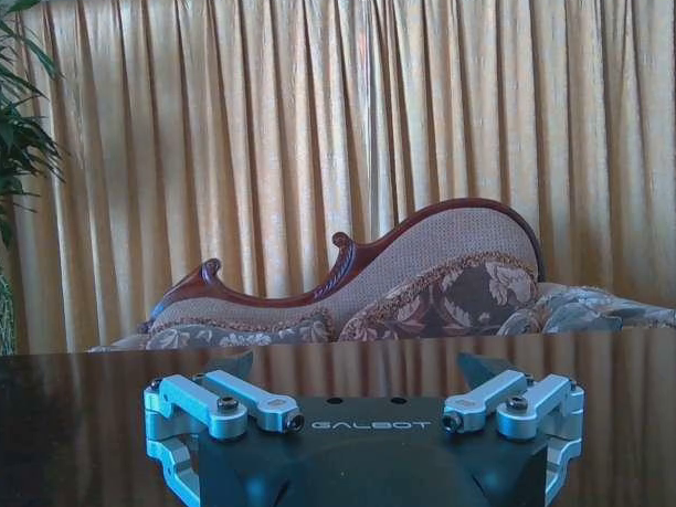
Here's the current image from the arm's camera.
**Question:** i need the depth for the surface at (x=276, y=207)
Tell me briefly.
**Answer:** Around 2.33 m.

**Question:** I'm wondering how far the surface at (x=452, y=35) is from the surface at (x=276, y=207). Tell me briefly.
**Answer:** It comes to 1.30 m.

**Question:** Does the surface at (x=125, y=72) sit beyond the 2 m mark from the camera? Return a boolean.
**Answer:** True

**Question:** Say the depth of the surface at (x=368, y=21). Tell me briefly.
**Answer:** I'd say 2.27 m.

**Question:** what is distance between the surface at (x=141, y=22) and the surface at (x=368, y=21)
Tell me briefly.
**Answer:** Estimated: 1.23 m.

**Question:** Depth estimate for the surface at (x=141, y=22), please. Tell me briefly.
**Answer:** Estimated at 2.34 m.

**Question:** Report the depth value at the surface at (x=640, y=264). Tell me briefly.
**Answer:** It's 2.27 m away.

